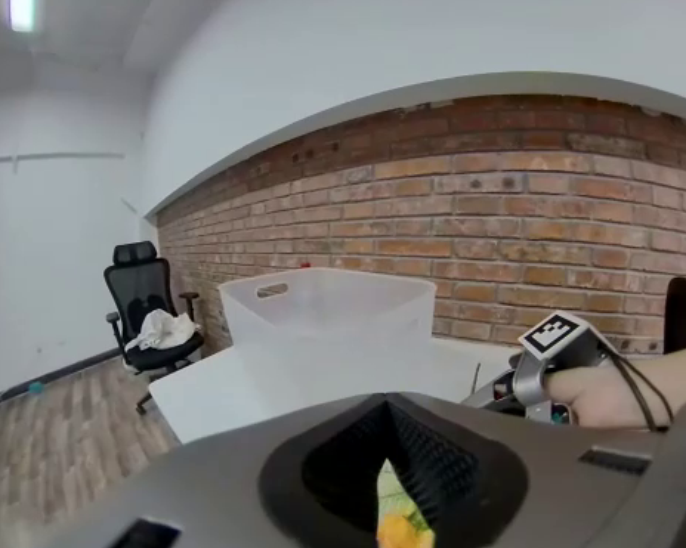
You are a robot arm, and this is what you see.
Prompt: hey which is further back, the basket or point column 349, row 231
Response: point column 349, row 231

